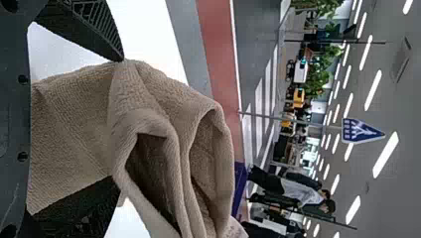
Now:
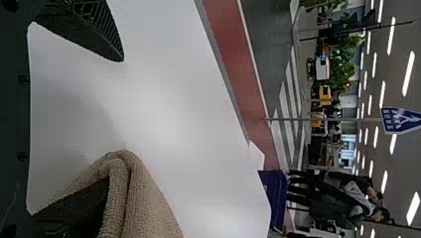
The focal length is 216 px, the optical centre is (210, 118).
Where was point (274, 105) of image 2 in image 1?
[249, 100]
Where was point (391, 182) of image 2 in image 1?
[340, 186]
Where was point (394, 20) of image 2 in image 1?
[371, 38]
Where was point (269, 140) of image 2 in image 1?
[239, 132]
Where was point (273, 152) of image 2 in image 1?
[241, 144]
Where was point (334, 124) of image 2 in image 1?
[301, 126]
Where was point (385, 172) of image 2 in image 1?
[337, 176]
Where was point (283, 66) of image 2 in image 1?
[264, 64]
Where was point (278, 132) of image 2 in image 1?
[248, 126]
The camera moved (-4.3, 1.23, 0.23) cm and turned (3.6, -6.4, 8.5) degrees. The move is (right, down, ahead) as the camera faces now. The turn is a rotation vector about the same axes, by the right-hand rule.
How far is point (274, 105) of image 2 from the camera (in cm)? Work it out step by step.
Match in image 1: (249, 100)
Lens distortion: small
Without the rotation = (249, 100) rotated by (-3.6, 6.4, -8.5) degrees = (272, 106)
Parallax in x = 272 - 274 = -2 px, too small to triangulate
Depth by eye ~ 389.9 cm
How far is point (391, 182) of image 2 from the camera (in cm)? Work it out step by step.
Match in image 1: (340, 186)
Lens distortion: small
Without the rotation = (340, 186) rotated by (-3.6, 6.4, -8.5) degrees = (389, 183)
Parallax in x = 389 - 391 = -2 px, too small to triangulate
Depth by eye ~ 584.2 cm
